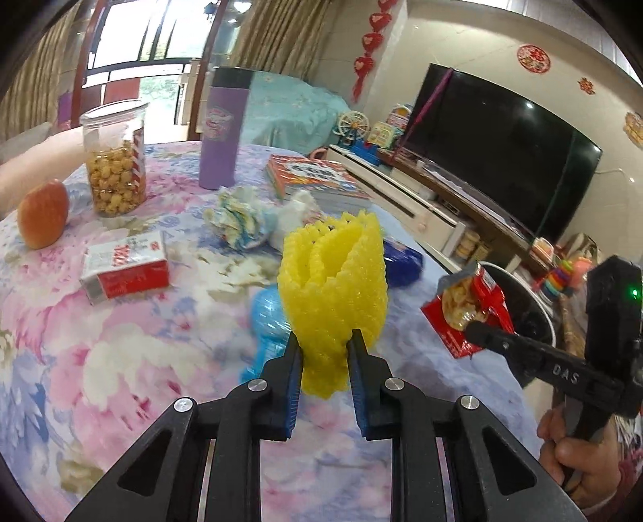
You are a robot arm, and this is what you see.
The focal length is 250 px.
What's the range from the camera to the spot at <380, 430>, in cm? 5.8
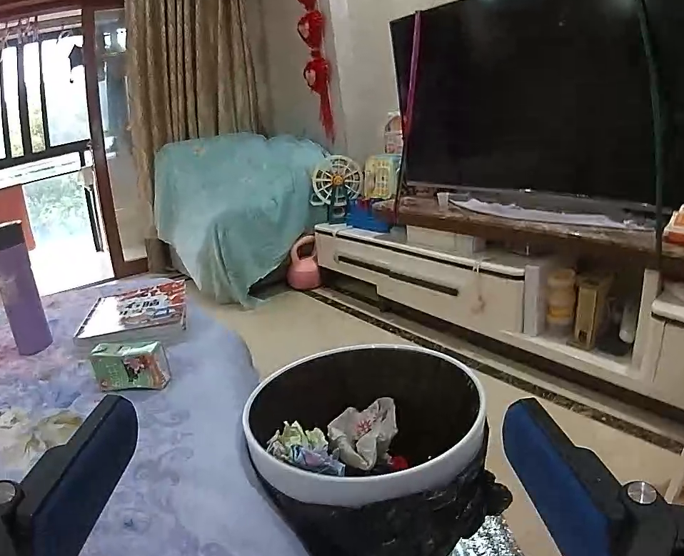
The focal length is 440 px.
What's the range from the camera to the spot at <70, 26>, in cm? 254.7
